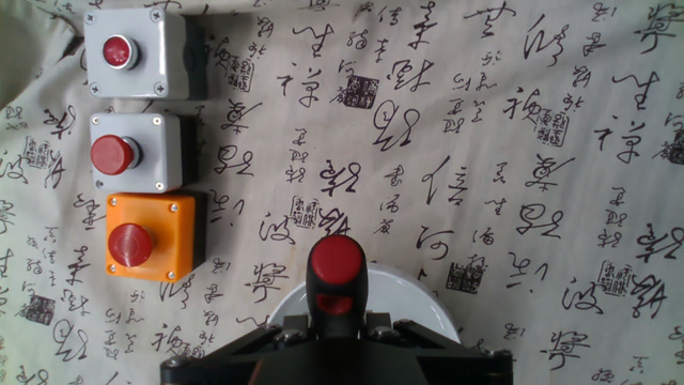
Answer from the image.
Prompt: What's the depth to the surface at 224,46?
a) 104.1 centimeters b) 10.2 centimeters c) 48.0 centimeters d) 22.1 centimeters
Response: c

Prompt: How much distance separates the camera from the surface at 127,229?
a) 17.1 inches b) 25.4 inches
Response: a

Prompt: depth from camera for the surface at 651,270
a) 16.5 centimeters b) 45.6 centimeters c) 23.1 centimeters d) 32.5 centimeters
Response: b

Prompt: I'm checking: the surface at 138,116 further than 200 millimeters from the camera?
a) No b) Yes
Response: b

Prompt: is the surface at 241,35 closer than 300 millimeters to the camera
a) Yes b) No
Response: b

